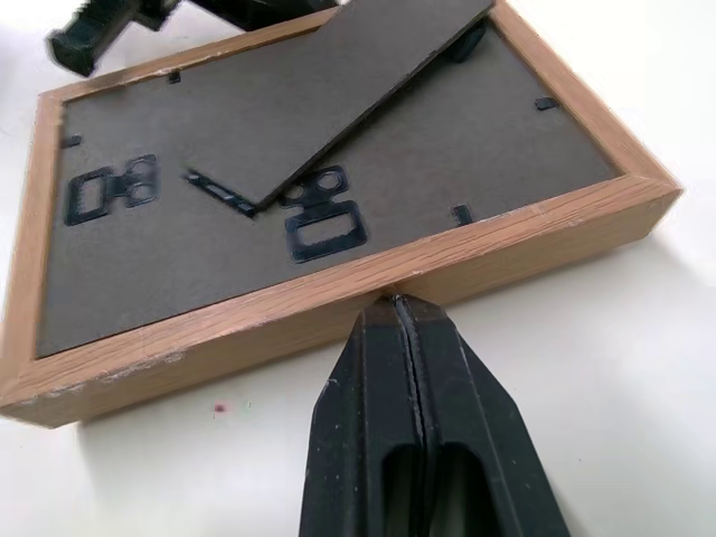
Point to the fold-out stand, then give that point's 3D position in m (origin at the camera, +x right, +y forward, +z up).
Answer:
[336,83], at (-0.005, 0.140, 0.059)

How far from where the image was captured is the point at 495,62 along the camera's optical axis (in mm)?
145

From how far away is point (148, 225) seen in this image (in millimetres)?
122

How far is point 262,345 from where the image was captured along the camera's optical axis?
10.5 cm

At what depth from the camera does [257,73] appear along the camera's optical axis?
0.155 meters

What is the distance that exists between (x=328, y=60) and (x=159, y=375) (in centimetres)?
11.1

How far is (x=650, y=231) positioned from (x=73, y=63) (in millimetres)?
197

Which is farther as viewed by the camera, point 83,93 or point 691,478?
point 83,93

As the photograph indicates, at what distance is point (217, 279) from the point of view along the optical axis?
10.8 cm

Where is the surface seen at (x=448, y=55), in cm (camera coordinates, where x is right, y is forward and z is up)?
(3.2, 14.8, 7.2)

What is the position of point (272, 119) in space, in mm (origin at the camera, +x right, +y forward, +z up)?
(-25, 138, 47)

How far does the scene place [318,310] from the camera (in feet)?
0.330

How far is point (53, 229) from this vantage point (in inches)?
4.93

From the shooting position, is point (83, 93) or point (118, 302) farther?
point (83, 93)

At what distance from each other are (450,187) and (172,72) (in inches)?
4.62

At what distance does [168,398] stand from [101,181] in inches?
2.78

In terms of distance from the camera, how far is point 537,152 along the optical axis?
116 millimetres

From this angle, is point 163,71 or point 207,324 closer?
point 207,324
